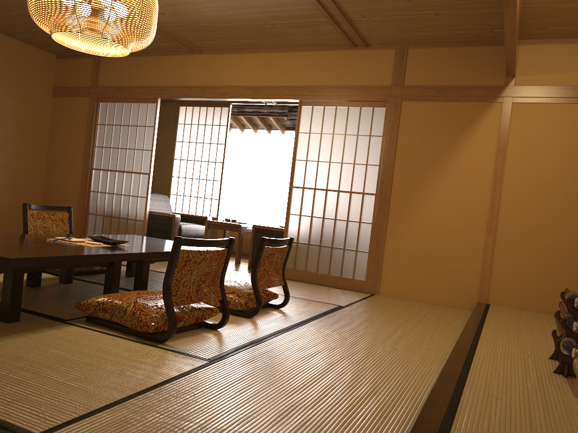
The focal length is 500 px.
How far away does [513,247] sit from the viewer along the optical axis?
177 inches

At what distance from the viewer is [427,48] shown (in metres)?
4.84

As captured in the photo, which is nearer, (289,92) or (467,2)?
(467,2)

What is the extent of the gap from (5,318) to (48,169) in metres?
4.89

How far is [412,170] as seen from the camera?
16.0 feet

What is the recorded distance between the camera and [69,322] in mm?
2707

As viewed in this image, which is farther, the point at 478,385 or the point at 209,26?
the point at 209,26

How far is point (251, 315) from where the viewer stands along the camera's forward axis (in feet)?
10.8

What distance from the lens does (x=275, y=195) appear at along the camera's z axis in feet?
46.3

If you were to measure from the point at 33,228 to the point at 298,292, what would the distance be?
241cm

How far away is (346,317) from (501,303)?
172 centimetres

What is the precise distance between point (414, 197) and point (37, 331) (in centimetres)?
352

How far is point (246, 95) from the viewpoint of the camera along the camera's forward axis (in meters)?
5.64

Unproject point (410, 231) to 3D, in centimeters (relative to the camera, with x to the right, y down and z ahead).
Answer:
(119, 5, 488)

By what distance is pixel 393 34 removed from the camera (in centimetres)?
472

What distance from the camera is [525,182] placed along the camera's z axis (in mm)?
4476

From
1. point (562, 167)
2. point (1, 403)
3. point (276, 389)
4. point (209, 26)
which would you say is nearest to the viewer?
point (1, 403)

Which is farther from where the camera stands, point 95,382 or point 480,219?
point 480,219

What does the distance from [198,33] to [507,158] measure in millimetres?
3365

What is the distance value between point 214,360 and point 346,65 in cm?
377

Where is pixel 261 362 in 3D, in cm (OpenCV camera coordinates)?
(-13, 65, 239)

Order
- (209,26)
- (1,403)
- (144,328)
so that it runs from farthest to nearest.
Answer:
(209,26), (144,328), (1,403)

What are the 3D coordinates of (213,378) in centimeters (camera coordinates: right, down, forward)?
(-32, 64, 210)
